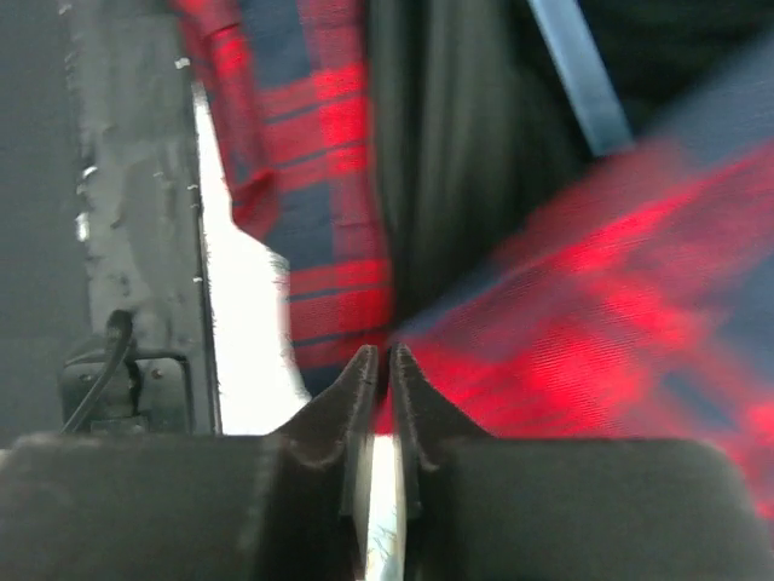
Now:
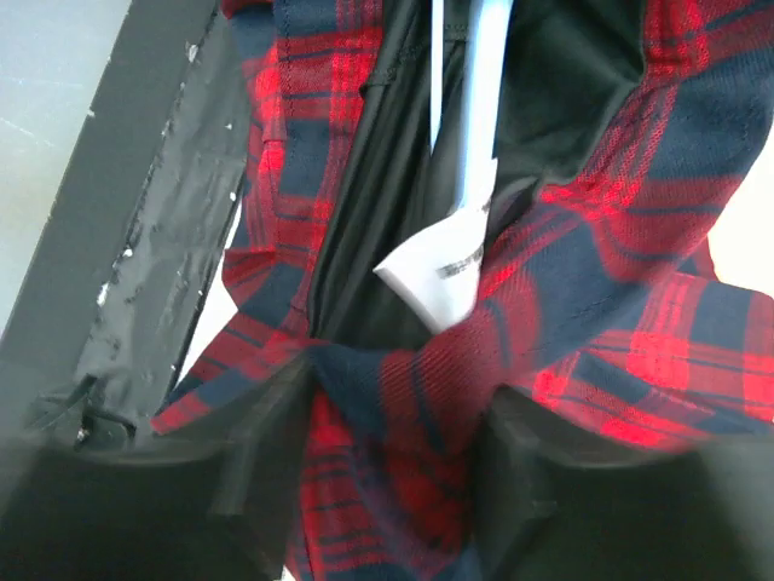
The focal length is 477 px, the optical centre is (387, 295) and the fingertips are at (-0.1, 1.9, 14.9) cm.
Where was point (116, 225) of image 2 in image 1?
[61, 143]
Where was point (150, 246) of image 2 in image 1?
[112, 154]
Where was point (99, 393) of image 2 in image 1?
[130, 336]
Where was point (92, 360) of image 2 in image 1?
[104, 303]
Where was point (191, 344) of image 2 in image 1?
[206, 246]
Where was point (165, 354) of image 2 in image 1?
[181, 268]
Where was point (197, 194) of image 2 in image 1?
[136, 74]
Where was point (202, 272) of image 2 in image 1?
[185, 163]
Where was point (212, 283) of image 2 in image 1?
[201, 172]
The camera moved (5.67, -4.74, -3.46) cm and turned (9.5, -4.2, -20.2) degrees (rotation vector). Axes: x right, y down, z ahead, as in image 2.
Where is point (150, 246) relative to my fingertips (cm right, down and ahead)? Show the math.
In image 1: (112, 154)
Lens distortion: small
With the camera's turn undone = (112, 154) rotated by (-9.5, 4.2, 20.2) degrees = (214, 166)
Parallax in y = 166 - 246 = -80 px
Pixels from centre = 166 - 295 = -129 px
Depth = (focal length * move down - pixels from centre * move ahead) / parallax = (477 * (-4.74) - (-129) * (-3.46)) / (-80) = (-2260.98 - 446.34) / (-80) = -2707.32 / (-80) = 33.8 cm
Right of the camera ≈ -16.9 cm
Down from the camera ≈ -3.6 cm
Offset = (right, down, depth) - fingertips = (-16.9, -3.6, 33.8) - (-0.1, 1.9, 14.9) = (-16.8, -5.5, 18.9) cm
Would the fingertips close on that exact spot? no
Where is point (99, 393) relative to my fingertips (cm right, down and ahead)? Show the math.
In image 1: (130, 336)
Lens distortion: small
With the camera's turn undone = (130, 336) rotated by (-9.5, 4.2, 20.2) degrees = (158, 328)
Parallax in y = 328 - 393 = -65 px
Pixels from centre = 328 - 295 = 33 px
Depth = (focal length * move down - pixels from centre * move ahead) / parallax = (477 * (-4.74) - 33 * (-3.46)) / (-65) = (-2260.98 - (-114.18)) / (-65) = -2146.8 / (-65) = 33.0 cm
Right of the camera ≈ -20.1 cm
Down from the camera ≈ 6.9 cm
Offset = (right, down, depth) - fingertips = (-20.1, 6.9, 33.0) - (-0.1, 1.9, 14.9) = (-20.0, 5.0, 18.1) cm
Would the fingertips close on that exact spot? no
